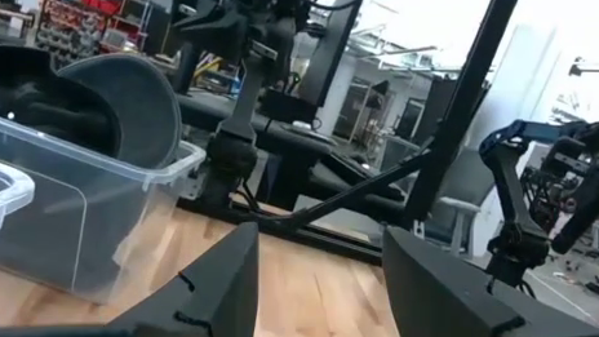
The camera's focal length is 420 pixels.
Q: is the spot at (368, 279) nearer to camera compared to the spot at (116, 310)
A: no
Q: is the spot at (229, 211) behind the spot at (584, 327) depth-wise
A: yes
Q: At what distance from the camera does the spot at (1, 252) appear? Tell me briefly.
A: 38.2 centimeters or so.
